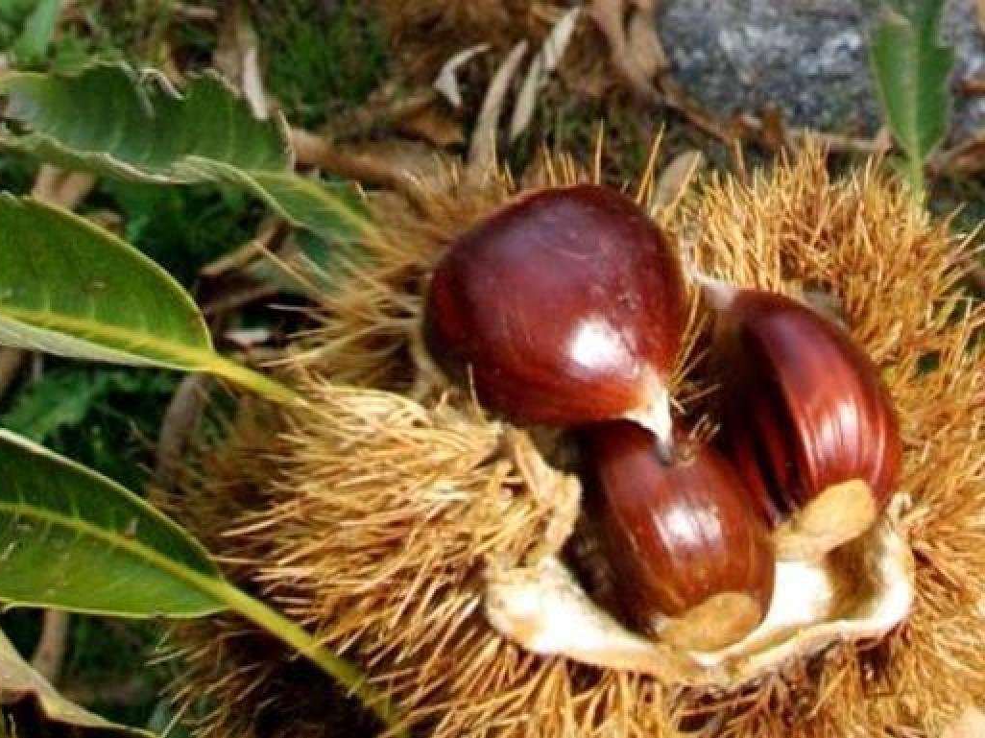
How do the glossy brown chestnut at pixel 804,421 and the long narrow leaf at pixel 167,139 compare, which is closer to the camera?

the glossy brown chestnut

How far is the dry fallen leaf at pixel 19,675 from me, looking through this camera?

roughly 36.0 centimeters

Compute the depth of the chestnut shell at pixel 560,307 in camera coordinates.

roughly 33.0 centimeters

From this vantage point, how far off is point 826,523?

roughly 34.3 centimeters

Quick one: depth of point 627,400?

roughly 33.4 centimeters

